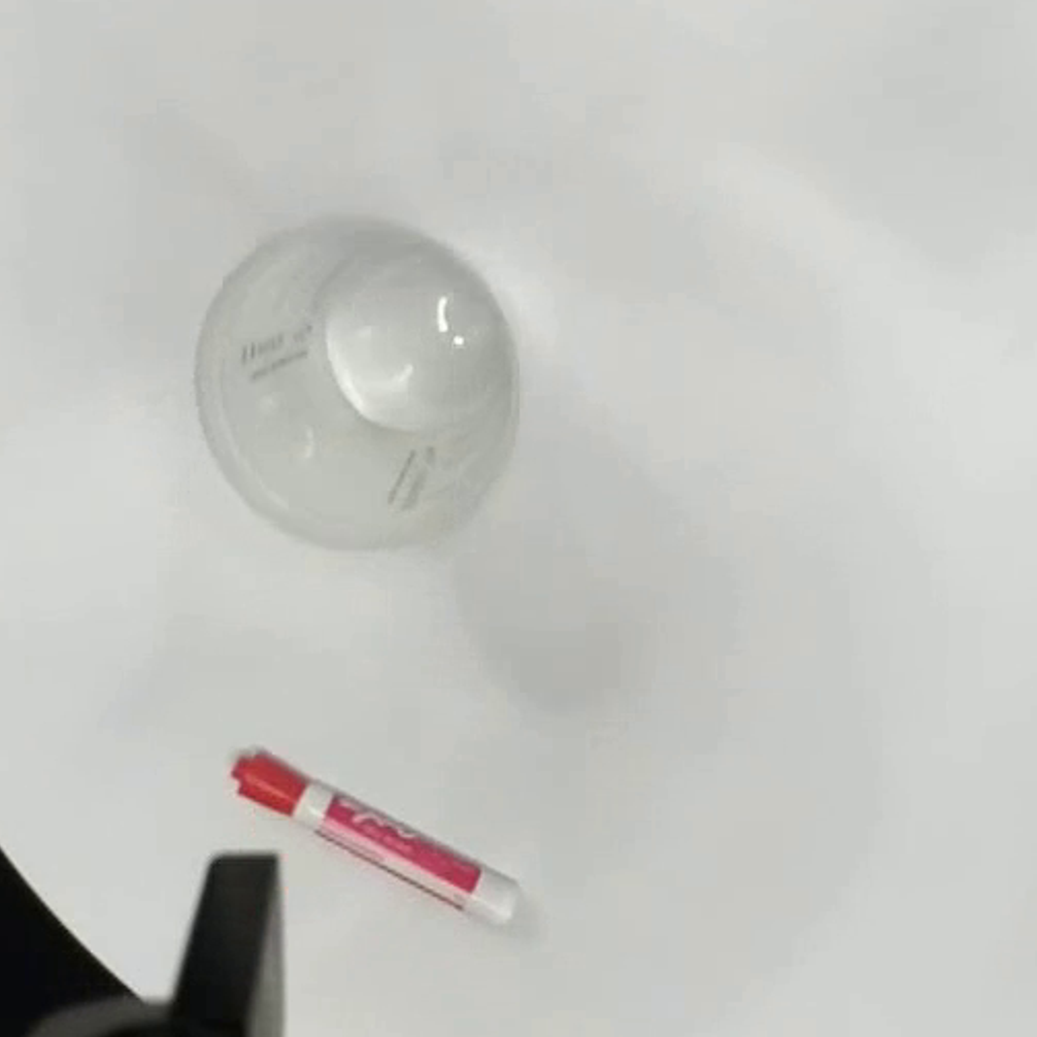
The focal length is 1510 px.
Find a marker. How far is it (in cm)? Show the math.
Position in the image: (388, 846)
Opposite edges: (234, 765), (516, 910)
Size in pixels = sqrt((516 - 234)**2 + (910 - 765)**2) = 317 px
Physical size ~ 12.2 cm
Distance = focal length * physical size / size in pixels = 1510 * 12.2 / 317 = 58.1 cm
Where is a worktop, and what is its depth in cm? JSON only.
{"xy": [1029, 411], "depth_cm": 50.1}
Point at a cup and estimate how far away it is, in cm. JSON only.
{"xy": [355, 388], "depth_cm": 52.5}
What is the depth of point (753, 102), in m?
0.48
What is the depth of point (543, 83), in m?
0.49
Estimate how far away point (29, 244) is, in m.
0.54
